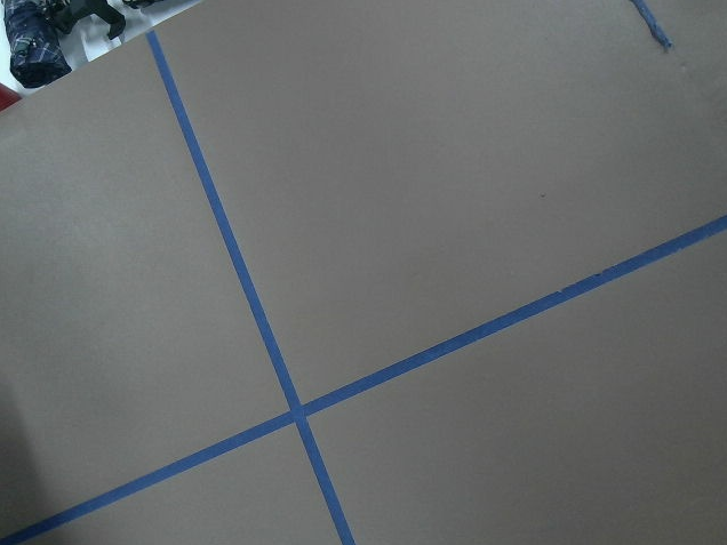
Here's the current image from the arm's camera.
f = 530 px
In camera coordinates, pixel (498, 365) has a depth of 421 mm.
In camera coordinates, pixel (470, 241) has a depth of 439 mm.
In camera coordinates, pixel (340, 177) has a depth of 468 mm.
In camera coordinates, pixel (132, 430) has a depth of 465 mm.
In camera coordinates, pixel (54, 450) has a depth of 475 mm.
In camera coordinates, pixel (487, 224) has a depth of 439 mm.
